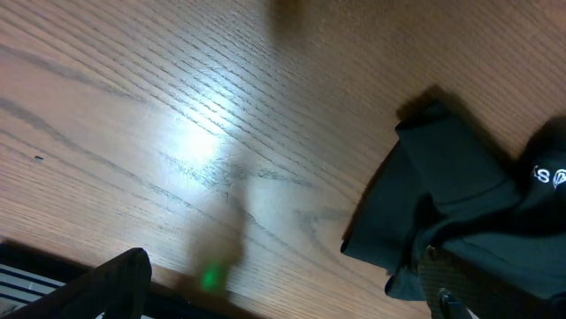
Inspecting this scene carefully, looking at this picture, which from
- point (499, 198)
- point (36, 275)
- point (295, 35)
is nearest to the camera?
point (295, 35)

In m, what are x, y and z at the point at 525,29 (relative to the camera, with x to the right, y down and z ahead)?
(0.154, -0.083, 0.182)

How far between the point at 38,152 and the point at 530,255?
15.25 inches

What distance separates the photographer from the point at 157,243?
27.5cm

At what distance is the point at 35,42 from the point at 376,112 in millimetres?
234

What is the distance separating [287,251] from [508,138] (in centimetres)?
20.9

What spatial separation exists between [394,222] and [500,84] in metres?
0.132

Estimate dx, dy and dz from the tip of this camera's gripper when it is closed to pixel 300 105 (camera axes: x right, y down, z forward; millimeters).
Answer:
(12, -73, 112)

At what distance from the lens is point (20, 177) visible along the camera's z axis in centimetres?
23.8

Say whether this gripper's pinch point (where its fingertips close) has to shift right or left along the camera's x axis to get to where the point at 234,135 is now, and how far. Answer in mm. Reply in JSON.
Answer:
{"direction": "left", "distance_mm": 37}

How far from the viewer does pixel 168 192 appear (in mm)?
245

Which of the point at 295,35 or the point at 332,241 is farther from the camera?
the point at 332,241

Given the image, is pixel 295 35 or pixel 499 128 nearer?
pixel 295 35

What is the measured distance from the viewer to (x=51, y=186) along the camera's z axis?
24.2 cm

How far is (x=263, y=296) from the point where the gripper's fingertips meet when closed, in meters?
0.250

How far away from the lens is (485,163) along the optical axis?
19.7cm

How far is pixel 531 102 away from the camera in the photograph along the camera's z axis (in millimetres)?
206

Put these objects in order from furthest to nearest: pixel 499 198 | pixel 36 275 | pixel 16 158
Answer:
1. pixel 36 275
2. pixel 16 158
3. pixel 499 198

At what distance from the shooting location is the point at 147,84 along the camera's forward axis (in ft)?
0.653

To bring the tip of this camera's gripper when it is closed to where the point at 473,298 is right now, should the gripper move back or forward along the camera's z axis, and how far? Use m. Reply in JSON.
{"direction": "back", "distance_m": 0.025}

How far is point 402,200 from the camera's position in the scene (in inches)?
9.55

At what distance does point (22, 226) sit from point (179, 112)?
201 mm

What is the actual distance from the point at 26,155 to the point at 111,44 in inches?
4.89

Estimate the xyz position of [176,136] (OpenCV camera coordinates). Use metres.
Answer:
(-0.083, -0.018, 0.219)

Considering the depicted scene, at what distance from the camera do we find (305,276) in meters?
0.299

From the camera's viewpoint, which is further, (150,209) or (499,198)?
(150,209)

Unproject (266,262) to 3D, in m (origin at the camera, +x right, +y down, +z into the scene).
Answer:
(-0.019, 0.103, 0.289)
